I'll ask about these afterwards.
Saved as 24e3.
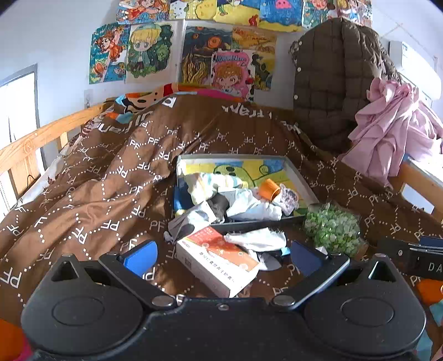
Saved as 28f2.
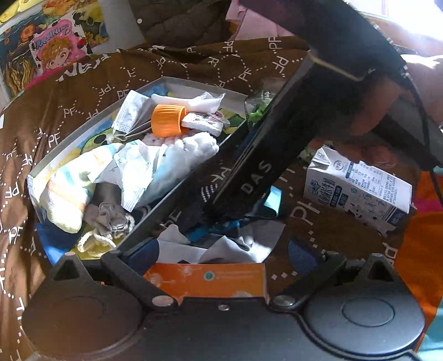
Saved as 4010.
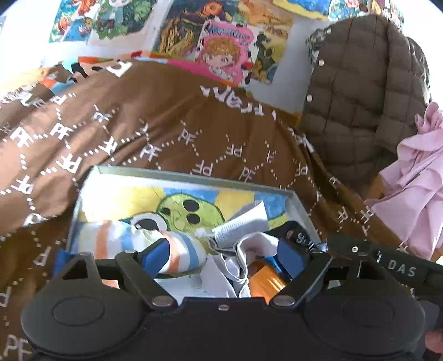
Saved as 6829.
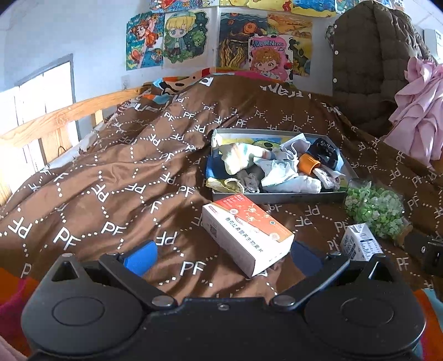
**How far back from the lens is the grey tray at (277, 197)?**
about 40.5 cm

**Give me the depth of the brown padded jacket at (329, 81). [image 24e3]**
about 72.0 cm

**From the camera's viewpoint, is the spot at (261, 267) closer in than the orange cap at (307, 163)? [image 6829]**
yes

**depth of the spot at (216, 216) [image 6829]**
about 31.1 cm

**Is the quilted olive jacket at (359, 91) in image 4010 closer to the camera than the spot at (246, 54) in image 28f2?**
no

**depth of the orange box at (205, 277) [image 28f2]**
about 13.2 cm

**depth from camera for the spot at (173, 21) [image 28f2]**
about 50.3 cm

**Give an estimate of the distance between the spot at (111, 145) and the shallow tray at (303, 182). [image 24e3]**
about 62.7 cm

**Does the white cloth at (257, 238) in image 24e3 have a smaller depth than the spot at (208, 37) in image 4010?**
yes

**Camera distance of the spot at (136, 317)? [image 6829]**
about 5.0 cm

